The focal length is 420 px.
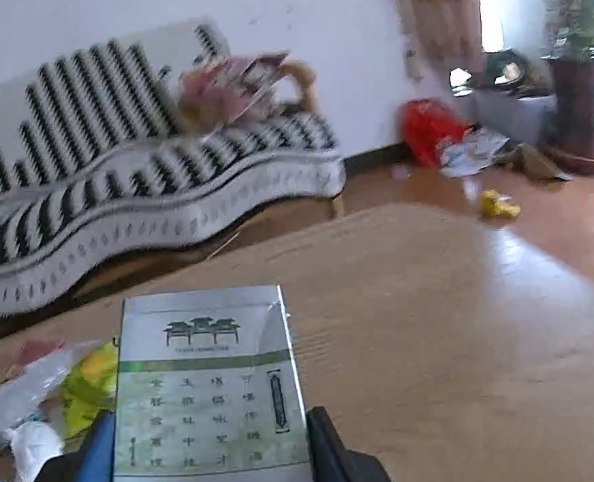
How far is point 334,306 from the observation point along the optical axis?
0.427 m

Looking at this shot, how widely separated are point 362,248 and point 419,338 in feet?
0.610

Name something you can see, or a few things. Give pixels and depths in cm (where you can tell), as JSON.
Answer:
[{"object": "yellow-green packet", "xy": [88, 383], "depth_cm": 29.7}, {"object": "striped sofa", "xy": [88, 212], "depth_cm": 92.0}, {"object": "potted plant", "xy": [579, 75]}, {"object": "red bag", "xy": [428, 127], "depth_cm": 217.7}, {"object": "silver cigarette pack", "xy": [214, 451], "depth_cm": 10.8}]

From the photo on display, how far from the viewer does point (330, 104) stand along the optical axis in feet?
6.730

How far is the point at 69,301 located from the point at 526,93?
2599 mm

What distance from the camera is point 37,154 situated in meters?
1.253

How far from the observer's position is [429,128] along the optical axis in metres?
2.170

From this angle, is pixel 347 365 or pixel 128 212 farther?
pixel 128 212

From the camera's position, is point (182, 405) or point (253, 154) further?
point (253, 154)

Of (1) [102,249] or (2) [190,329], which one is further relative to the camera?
(1) [102,249]

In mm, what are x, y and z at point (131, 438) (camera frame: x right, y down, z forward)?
(-47, 57, 105)

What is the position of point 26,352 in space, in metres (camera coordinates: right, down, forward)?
(-0.302, 0.118, 0.385)

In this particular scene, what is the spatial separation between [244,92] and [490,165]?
157.5 centimetres

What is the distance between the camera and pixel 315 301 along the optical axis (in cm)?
43.8

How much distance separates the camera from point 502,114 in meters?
2.267

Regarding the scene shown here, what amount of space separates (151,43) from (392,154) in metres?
1.418

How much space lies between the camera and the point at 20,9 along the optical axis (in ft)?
4.013

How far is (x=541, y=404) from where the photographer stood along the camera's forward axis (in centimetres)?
26.7
